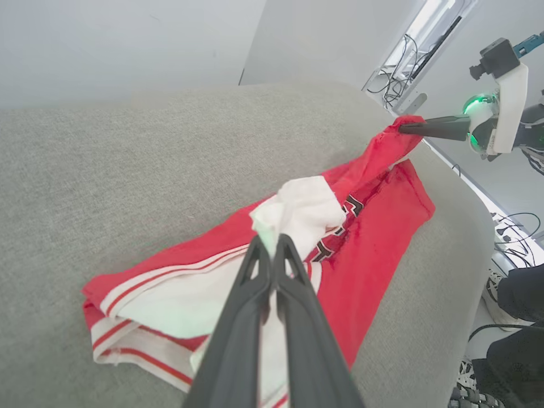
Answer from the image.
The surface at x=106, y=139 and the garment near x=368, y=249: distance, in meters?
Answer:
0.292
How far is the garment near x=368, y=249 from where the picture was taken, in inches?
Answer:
12.0
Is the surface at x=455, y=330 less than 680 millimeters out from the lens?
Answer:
yes
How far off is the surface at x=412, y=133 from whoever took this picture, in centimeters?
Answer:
37.2
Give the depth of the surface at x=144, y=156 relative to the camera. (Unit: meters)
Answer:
0.273
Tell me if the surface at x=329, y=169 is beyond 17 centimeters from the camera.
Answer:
yes
